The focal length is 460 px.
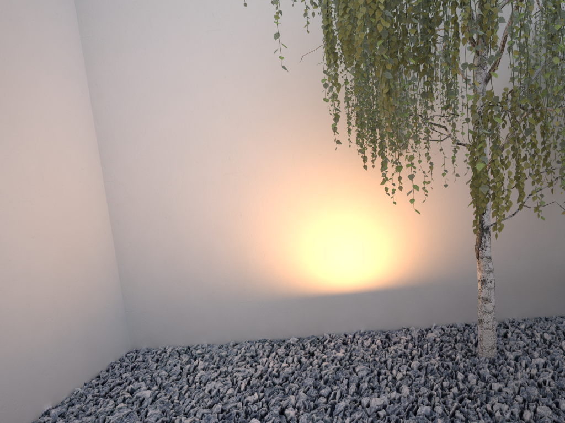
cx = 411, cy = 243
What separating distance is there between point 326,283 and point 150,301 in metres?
1.19

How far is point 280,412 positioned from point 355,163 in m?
1.58

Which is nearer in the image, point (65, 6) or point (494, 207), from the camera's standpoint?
point (494, 207)

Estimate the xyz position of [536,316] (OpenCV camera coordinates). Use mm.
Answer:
(888, 524, 3300)

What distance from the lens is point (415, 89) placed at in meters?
2.26

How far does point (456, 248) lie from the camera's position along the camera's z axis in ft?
10.4

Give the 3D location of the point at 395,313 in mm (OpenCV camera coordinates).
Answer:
(-115, 496, 3243)

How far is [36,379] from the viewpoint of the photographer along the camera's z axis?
236 cm

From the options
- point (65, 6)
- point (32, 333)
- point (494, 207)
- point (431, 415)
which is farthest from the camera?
point (65, 6)

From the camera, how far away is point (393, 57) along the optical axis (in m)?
1.61

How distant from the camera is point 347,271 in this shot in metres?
3.17

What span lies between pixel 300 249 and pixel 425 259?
85 cm

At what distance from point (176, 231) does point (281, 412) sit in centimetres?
153

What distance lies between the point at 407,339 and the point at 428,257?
569 millimetres

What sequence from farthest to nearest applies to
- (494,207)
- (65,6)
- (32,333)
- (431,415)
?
(65,6) → (32,333) → (431,415) → (494,207)

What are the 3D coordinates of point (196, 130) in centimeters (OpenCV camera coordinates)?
(-140, -72, 296)

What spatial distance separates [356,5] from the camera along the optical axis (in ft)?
4.66

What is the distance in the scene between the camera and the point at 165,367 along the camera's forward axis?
2866 millimetres

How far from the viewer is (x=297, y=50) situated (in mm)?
2913

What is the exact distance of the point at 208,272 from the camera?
313 centimetres

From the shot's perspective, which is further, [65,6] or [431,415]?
[65,6]

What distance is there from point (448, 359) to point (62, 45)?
9.53ft

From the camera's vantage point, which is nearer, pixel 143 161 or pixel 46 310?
pixel 46 310
